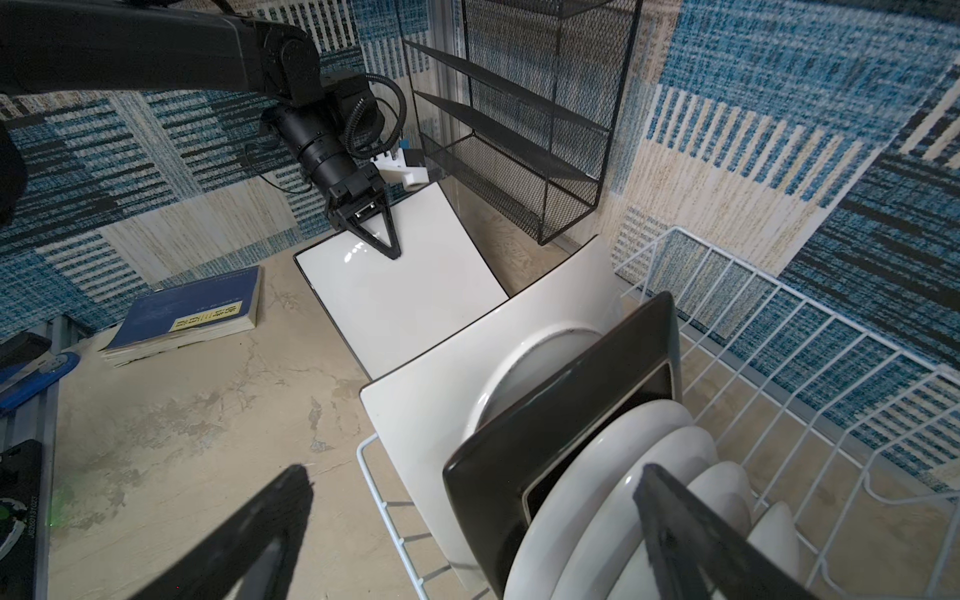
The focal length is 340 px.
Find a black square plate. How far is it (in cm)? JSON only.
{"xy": [545, 451], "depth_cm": 19.0}
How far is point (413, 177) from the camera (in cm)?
45.8
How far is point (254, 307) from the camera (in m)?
0.51
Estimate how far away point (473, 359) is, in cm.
21.1
